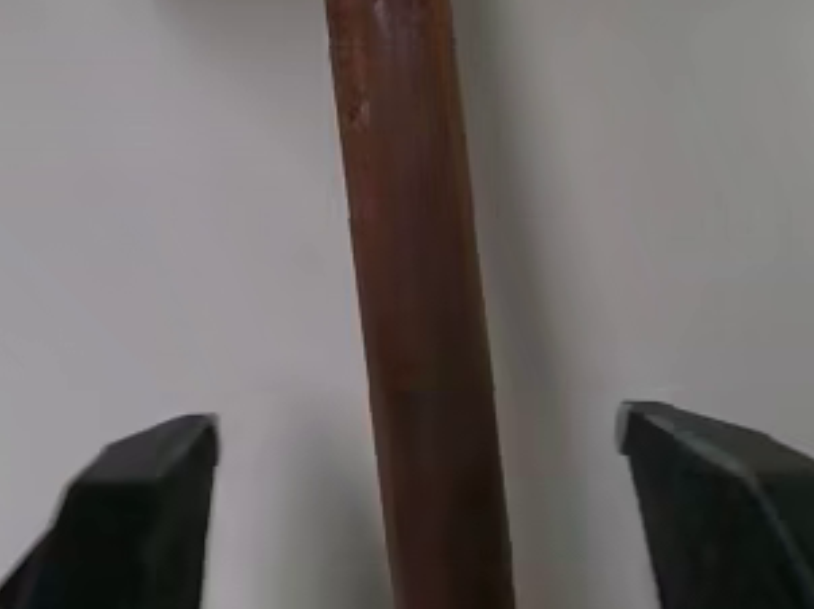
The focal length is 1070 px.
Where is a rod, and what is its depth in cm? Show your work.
Position in the image: (384, 52)
Opposite edges: (365, 354), (486, 340)
Size in the image = √((486 - 365)² + (354 - 340)²) = 122 px
Actual size ≈ 1.2 cm
Distance from the camera = focal length · actual size / size in the image = 1070 · 1.2 / 122 = 10.5 cm
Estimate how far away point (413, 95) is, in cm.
10.1
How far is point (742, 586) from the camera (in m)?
0.076
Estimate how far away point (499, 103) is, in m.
0.137
